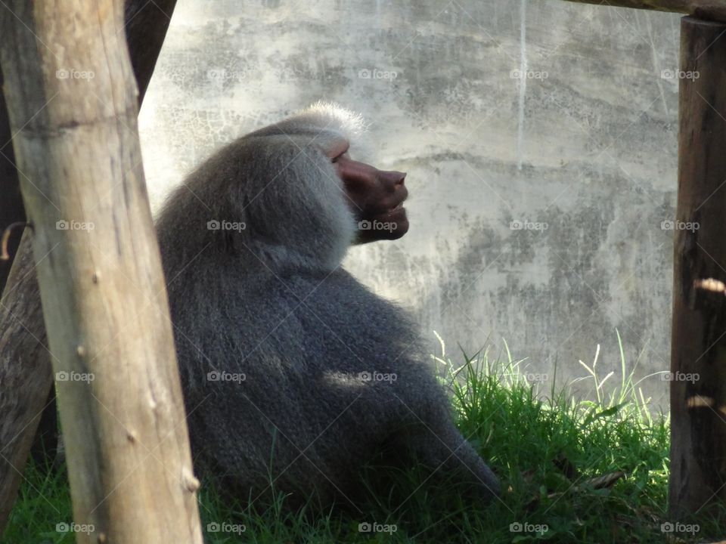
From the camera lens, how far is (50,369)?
516 cm

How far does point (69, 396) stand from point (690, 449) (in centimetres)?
297

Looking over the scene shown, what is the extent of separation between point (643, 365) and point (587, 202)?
1292mm

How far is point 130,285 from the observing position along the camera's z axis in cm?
358

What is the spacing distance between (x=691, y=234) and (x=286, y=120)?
70.9 inches

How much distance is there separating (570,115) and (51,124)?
958 centimetres

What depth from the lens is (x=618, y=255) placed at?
514 inches

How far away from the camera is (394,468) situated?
624 centimetres

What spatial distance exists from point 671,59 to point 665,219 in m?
1.15

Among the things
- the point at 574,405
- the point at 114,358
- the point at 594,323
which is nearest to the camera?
the point at 114,358

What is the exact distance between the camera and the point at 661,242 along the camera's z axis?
13148 millimetres

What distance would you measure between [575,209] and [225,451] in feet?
23.7

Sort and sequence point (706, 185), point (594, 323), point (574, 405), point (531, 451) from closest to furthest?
point (706, 185), point (531, 451), point (574, 405), point (594, 323)

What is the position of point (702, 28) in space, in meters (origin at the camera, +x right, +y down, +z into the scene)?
(1.05, -0.76, 5.62)

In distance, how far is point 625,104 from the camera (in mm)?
12961

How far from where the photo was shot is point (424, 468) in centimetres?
621

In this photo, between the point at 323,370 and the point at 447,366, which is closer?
the point at 323,370

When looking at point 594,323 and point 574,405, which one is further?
point 594,323

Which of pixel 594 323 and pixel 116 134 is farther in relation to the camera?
pixel 594 323

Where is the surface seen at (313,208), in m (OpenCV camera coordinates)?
(-0.17, -0.22, 6.29)

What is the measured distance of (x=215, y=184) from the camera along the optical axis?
629 cm

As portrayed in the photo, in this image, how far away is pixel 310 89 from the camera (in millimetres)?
12289

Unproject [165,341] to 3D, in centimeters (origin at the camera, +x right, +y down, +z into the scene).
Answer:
(-40, 14, 369)
